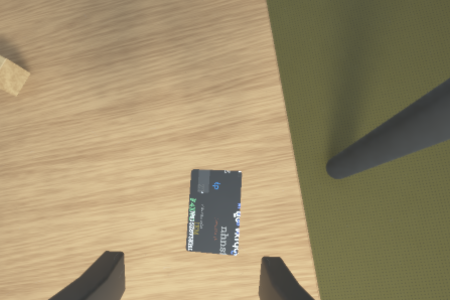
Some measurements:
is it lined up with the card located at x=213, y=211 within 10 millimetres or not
Nope
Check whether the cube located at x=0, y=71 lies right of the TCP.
Nope
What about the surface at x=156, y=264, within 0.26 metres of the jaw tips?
Yep
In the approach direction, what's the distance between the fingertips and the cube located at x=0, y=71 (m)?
0.204 metres
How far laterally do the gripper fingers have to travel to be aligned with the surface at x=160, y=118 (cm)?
Left: 4.6 centimetres
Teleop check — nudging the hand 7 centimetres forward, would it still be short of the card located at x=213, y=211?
Yep
